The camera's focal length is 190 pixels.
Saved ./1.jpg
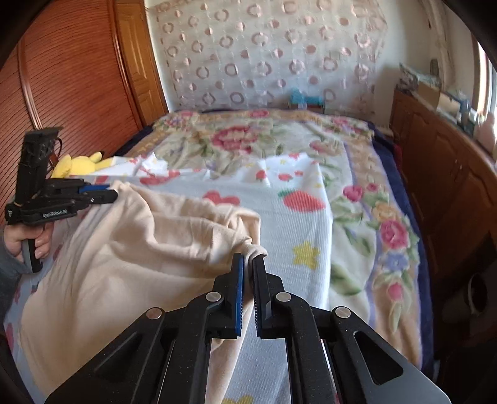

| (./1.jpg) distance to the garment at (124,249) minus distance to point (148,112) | -1511 millimeters |
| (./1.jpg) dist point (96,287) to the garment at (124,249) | 54 millimeters |
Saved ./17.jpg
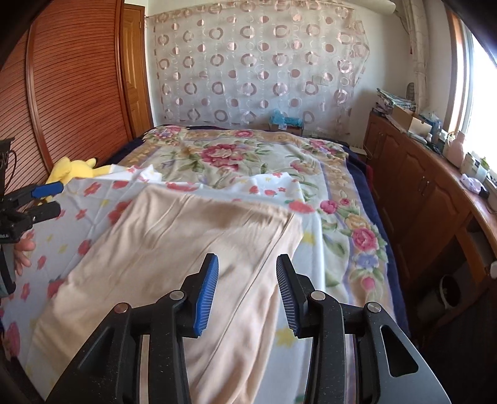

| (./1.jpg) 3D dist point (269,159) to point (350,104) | 1352 millimeters |
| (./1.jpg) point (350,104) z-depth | 1385 millimeters |
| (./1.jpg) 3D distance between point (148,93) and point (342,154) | 1979 millimeters |
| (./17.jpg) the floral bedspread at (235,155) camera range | 1022 millimeters |
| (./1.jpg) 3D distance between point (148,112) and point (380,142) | 2095 millimeters |
